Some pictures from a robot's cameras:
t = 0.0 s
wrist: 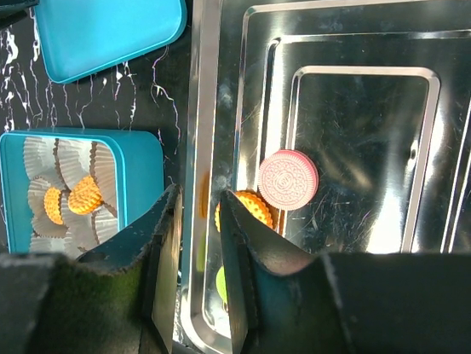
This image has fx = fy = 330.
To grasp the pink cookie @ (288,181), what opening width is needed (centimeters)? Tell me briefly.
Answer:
Somewhere near 4.5 centimeters.
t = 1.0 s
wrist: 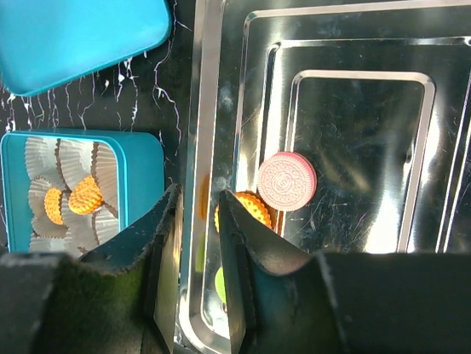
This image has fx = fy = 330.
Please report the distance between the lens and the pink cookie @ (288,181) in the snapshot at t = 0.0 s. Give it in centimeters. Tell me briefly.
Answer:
Depth: 24.9 centimeters.
